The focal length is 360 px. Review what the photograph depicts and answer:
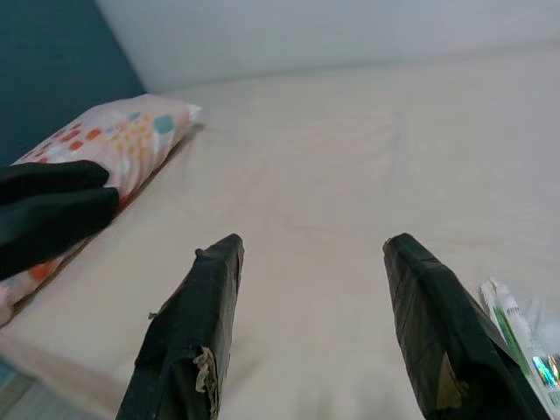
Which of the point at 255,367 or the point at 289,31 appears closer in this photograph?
the point at 255,367

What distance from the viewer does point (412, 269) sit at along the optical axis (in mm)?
81

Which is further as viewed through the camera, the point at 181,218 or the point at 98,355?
the point at 181,218

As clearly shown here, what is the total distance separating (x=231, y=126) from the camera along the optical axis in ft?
2.85

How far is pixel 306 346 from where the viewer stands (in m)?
0.41

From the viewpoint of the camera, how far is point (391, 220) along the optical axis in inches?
20.39

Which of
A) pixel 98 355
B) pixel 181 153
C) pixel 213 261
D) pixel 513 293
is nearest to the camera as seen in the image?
pixel 213 261

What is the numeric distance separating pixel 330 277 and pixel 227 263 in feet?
1.32

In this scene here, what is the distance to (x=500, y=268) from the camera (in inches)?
16.33

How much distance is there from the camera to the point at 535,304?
37.1 centimetres

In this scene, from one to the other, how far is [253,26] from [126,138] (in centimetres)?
47.4

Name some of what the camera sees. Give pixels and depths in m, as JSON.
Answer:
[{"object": "dark teal panel", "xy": [52, 70], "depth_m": 0.954}]

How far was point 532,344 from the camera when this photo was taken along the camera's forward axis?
0.34m

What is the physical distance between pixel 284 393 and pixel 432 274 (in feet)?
1.18

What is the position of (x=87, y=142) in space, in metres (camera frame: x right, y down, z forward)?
(-0.392, -0.130, 0.718)

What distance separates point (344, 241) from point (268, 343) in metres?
0.18

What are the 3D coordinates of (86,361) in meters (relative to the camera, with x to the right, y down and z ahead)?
(-0.273, 0.219, 0.498)

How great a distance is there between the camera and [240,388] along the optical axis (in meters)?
0.40
